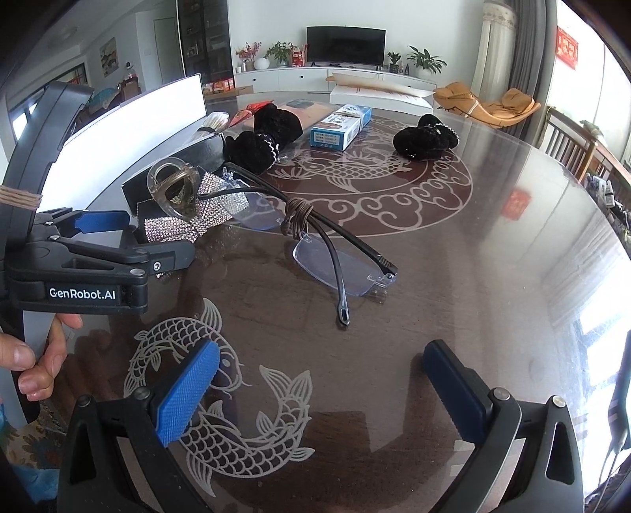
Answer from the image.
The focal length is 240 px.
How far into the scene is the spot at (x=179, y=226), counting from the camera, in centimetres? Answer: 14.0
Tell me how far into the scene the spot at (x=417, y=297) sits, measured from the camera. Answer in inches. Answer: 5.3
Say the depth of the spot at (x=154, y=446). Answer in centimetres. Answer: 4.0
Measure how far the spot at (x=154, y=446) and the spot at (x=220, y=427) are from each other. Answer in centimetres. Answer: 5.8
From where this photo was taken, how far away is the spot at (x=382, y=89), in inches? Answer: 16.6
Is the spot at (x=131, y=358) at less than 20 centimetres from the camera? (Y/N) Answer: Y
